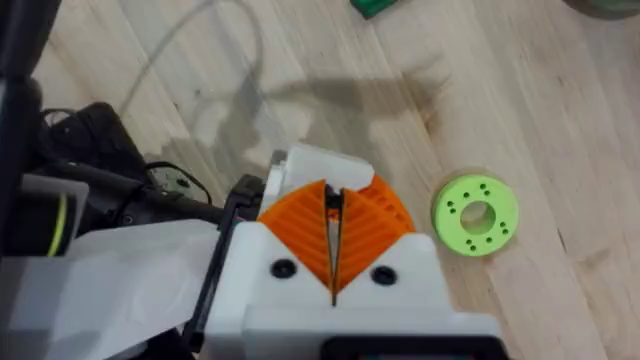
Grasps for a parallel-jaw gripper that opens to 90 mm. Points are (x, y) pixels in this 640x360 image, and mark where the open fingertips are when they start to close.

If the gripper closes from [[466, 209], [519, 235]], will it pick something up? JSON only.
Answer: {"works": true}

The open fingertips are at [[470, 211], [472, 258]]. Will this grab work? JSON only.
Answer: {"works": true}

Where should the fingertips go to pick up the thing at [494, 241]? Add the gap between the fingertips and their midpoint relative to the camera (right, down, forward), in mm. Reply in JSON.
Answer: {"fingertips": [[439, 250], [471, 211]], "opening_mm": 55, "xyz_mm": [145, 62, 406]}

